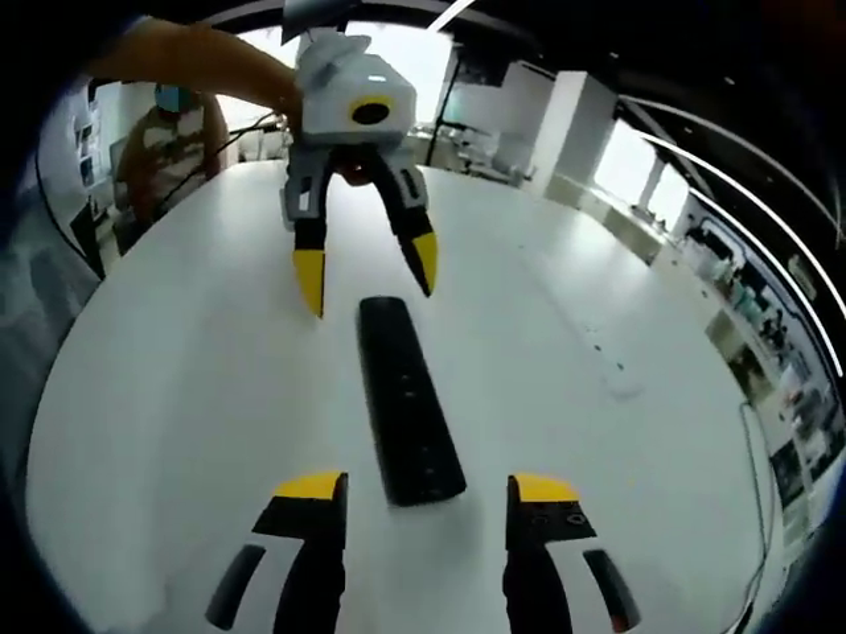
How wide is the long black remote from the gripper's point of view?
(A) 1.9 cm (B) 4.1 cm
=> B
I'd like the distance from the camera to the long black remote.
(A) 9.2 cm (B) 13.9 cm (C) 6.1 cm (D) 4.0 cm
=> B
